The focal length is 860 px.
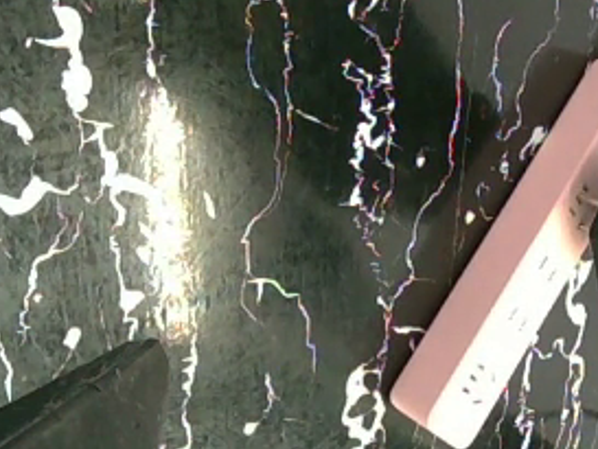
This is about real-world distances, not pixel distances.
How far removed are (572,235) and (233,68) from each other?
0.197 meters

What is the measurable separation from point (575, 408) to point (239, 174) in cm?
32.3

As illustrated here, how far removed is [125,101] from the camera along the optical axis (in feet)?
0.851

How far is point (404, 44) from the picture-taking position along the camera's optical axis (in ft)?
1.069

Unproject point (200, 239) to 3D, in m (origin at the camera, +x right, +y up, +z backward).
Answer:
(-0.032, -0.005, -0.291)

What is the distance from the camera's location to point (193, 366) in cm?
30.5

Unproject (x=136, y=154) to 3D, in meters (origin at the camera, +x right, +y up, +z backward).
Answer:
(-0.047, 0.021, -0.266)

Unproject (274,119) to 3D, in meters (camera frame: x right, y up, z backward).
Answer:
(-0.007, 0.036, -0.297)

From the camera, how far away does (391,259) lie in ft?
1.175

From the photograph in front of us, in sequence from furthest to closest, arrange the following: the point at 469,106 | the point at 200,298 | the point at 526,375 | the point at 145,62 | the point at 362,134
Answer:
the point at 526,375 → the point at 469,106 → the point at 362,134 → the point at 200,298 → the point at 145,62

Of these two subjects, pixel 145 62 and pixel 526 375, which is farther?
pixel 526 375

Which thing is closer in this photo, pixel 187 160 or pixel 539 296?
pixel 187 160

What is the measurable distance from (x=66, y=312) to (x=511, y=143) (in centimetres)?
21.7

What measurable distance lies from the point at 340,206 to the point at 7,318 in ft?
0.418

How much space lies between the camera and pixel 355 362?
14.27 inches

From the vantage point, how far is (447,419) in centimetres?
37.2

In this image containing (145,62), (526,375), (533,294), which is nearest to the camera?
(145,62)

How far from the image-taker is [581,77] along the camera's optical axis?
1.352 feet

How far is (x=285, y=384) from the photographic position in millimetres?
338

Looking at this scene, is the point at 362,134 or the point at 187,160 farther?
the point at 362,134

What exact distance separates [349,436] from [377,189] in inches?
4.47

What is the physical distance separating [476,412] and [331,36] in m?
0.188

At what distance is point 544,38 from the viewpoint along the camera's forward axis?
383 mm
